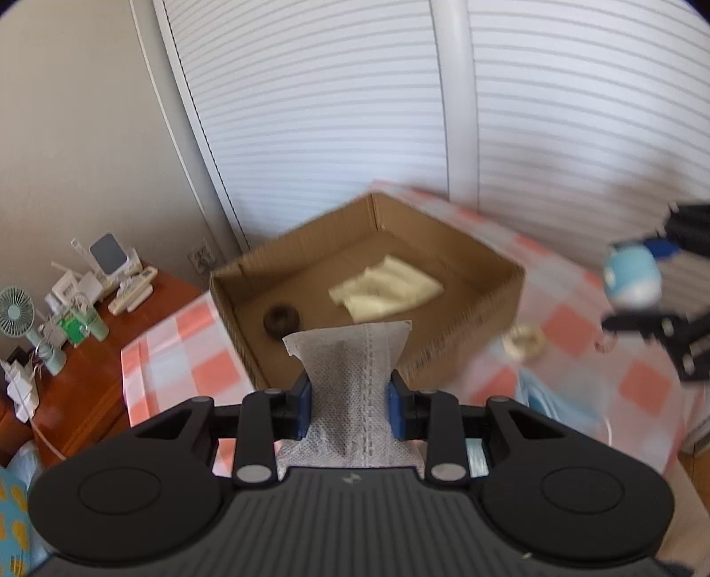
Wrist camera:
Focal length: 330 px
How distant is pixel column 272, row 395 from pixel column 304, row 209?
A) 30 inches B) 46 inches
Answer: A
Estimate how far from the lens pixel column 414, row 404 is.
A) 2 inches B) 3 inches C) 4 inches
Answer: C
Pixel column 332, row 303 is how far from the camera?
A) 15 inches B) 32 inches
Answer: A
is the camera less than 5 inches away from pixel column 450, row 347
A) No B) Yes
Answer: A
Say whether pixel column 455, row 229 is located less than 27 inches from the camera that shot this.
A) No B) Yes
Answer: B
